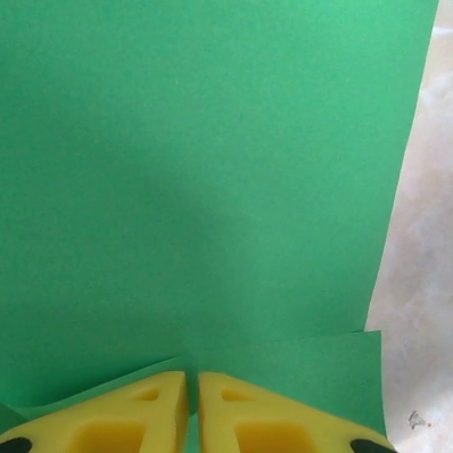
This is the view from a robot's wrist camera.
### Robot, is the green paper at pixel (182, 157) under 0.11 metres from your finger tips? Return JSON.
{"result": true}

